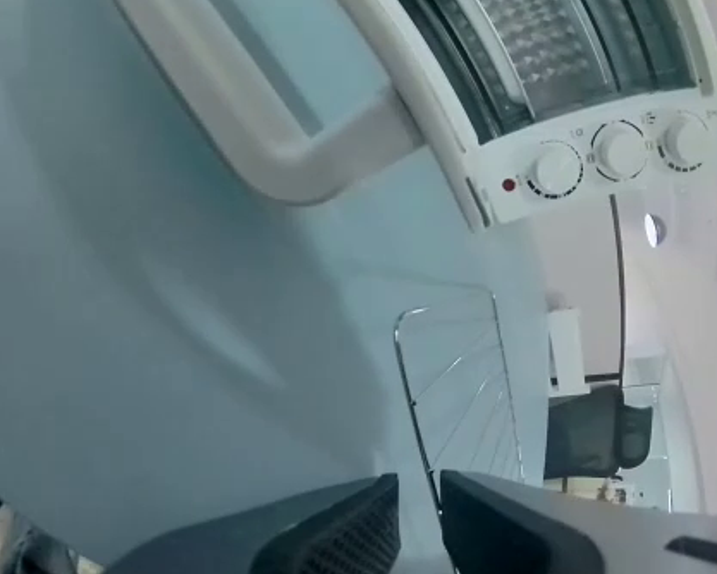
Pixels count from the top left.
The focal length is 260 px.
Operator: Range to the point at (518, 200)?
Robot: Maybe 22.0 cm.
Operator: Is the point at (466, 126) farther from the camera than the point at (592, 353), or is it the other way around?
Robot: The point at (592, 353) is farther.
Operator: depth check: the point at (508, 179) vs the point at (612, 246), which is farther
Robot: That's the point at (612, 246).
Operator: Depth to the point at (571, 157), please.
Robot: About 17.0 cm from the camera.
